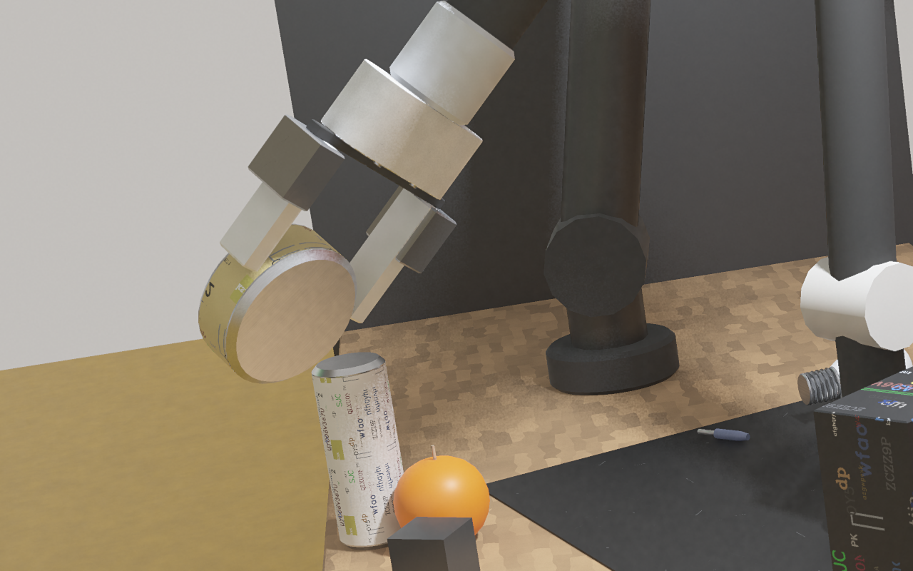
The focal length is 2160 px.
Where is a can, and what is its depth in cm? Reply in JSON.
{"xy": [279, 307], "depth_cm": 114.4}
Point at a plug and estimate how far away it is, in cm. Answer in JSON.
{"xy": [726, 434], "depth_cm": 166.0}
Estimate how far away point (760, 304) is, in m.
2.086
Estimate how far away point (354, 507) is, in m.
1.532
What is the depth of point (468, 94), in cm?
113.6
